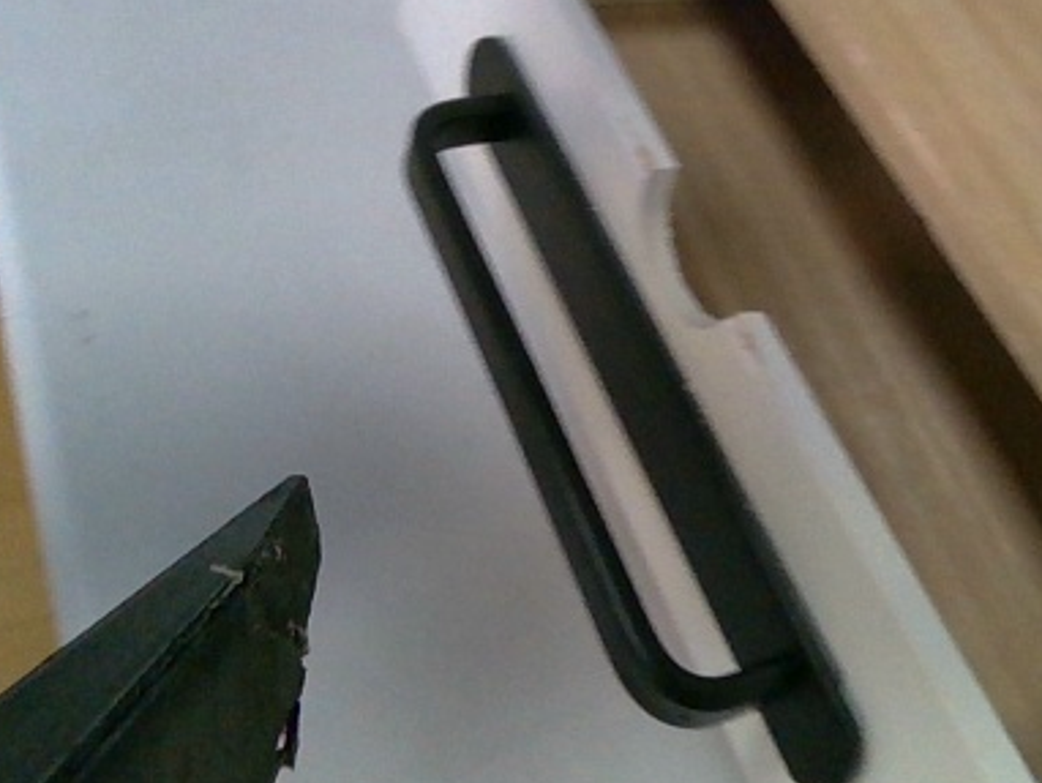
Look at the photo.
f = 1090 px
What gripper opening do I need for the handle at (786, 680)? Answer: 3.9 centimeters
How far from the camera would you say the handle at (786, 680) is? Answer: 21.7 centimeters
